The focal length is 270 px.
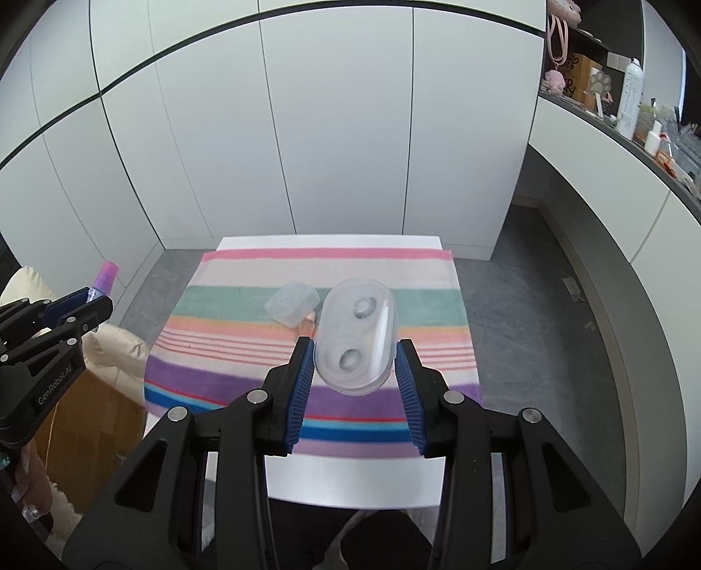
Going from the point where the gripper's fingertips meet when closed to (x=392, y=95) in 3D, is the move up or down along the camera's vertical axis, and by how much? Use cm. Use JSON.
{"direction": "up", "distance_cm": 60.5}

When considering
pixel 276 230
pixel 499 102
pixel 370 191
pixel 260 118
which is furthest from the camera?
pixel 276 230

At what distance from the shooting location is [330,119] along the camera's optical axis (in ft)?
2.580

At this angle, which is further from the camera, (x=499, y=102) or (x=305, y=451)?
(x=499, y=102)

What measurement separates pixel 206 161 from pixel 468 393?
3.819ft

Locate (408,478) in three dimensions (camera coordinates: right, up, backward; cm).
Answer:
(7.8, -27.3, -28.7)

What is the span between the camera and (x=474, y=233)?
1.073 metres

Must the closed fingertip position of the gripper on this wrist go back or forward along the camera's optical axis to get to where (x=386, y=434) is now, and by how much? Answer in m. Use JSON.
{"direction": "forward", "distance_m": 0.204}

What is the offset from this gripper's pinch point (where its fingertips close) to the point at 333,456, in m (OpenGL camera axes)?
(-0.027, -0.212, -0.185)

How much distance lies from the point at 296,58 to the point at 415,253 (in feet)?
2.310

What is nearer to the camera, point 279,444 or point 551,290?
point 279,444

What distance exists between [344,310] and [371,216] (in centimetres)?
97.7

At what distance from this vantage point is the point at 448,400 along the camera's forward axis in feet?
0.235

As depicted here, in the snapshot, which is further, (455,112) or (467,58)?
(455,112)

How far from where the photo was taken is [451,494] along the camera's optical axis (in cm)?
4.0

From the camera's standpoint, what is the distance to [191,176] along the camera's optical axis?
983 mm

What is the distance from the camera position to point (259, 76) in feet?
2.200

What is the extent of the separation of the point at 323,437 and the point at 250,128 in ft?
3.149

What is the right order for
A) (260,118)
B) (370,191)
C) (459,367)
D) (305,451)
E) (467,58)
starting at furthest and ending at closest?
1. (370,191)
2. (260,118)
3. (467,58)
4. (459,367)
5. (305,451)

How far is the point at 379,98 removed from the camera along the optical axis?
0.715m

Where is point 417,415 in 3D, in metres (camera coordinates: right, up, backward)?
(0.020, -0.042, -0.074)

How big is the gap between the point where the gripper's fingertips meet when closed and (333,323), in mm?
18

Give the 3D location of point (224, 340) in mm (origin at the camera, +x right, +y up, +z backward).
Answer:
(-229, -115, -443)

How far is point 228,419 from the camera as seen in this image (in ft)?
0.202

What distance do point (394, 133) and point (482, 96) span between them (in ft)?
1.085

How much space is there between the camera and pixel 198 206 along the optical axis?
1104mm

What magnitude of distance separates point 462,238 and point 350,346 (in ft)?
3.616
